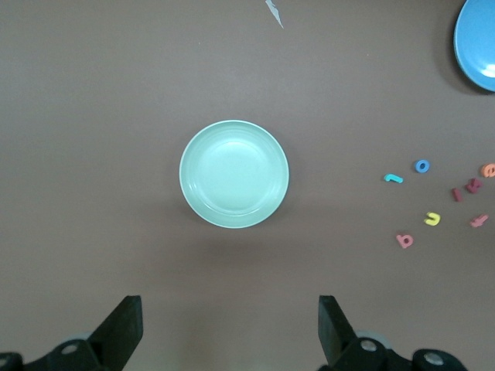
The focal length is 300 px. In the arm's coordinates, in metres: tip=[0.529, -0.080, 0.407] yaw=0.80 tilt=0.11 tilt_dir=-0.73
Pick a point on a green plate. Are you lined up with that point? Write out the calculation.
Green plate: at (234, 174)
Going straight down, the gripper lands at: (243, 179)
Gap right in the image: about -0.016 m
Gap up in the image: about 0.009 m
Image right, in the arm's axes = (cos(yaw), sin(yaw)) = (cos(0.80), sin(0.80)) = (0.697, 0.717)
Image up, in the arm's axes = (-sin(yaw), cos(yaw)) = (-0.717, 0.697)
Move = gap right * image right + gap up * image up = -0.016 * (0.697, 0.717) + 0.009 * (-0.717, 0.697) = (-0.018, -0.005) m
Goal = tip + move = (0.529, -0.080) + (-0.018, -0.005) = (0.511, -0.085) m
Distance to move = sqrt((-0.018)^2 + (-0.005)^2) = 0.019 m
Lined up (within 0.02 m)? 0.019 < 0.02, so yes
